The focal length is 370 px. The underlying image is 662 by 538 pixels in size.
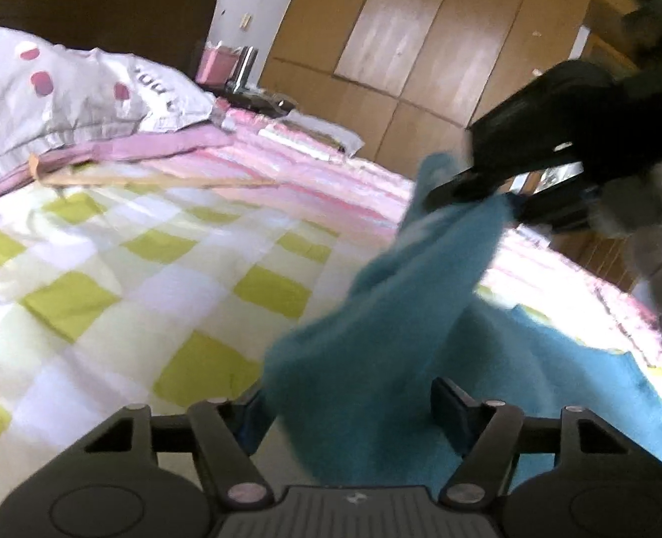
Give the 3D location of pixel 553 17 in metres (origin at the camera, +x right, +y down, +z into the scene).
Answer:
(1.300, -1.571, 1.560)

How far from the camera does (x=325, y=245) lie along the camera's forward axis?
16.91 inches

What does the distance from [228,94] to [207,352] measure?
1.273m

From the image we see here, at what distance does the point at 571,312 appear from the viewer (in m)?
0.581

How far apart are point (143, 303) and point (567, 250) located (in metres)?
3.921

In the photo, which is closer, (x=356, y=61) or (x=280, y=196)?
(x=280, y=196)

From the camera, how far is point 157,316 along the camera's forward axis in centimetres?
21.4

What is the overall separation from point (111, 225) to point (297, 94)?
6.724ft

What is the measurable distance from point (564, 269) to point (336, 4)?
6.323 feet

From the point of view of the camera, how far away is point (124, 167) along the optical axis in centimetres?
44.8

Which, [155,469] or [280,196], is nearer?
[155,469]

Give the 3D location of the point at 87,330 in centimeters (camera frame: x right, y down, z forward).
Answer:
(-14.2, 3.3, 18.0)

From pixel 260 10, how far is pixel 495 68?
1.354m

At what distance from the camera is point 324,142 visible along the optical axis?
3.982 ft

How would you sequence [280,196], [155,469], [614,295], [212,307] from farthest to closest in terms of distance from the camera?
[614,295] > [280,196] > [212,307] > [155,469]

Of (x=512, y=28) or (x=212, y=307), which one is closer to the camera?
(x=212, y=307)

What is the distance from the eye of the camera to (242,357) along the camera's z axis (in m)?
0.213

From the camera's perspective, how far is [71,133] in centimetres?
36.0

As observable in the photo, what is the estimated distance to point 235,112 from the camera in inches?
44.15

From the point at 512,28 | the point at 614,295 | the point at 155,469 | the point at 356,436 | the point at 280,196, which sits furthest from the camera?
the point at 512,28

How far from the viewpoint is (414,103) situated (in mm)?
1974

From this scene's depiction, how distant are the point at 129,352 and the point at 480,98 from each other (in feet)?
7.319

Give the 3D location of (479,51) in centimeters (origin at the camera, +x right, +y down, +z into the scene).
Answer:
(83.5, -129.0, 177.0)
